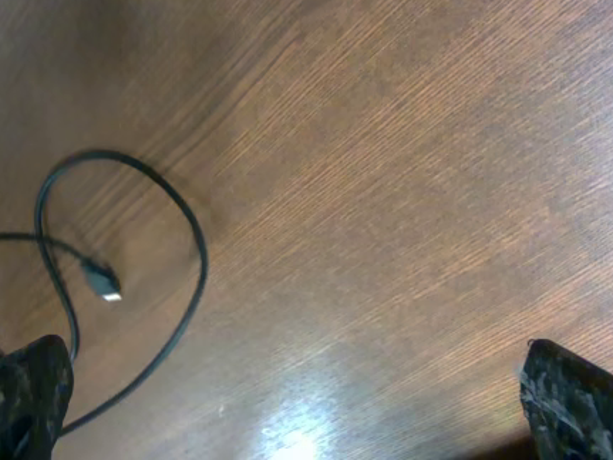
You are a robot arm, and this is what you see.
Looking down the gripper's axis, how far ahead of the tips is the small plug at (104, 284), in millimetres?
Approx. 270 mm.

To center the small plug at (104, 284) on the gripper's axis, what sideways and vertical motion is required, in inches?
6.9 in left and 6.5 in down.

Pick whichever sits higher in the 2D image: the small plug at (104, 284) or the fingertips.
The small plug at (104, 284).

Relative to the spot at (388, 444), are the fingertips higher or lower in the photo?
Higher.

